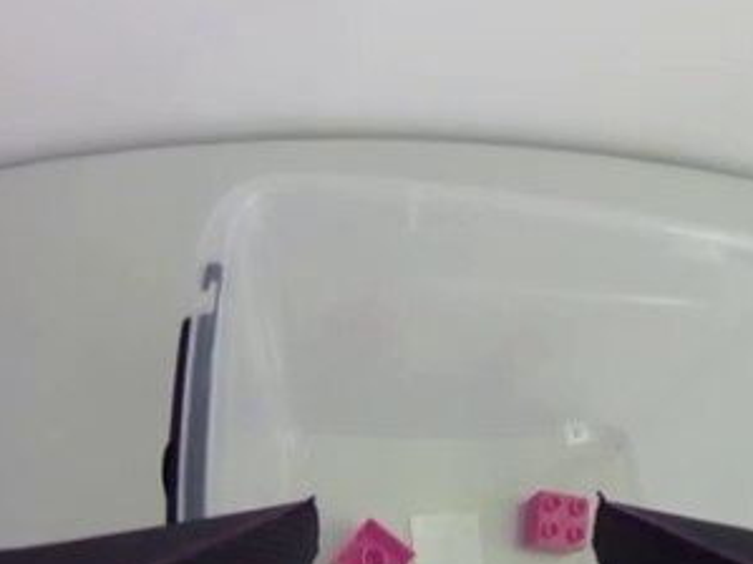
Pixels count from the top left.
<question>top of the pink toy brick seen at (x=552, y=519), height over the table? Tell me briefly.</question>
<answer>Its top is 0.9 inches up.</answer>
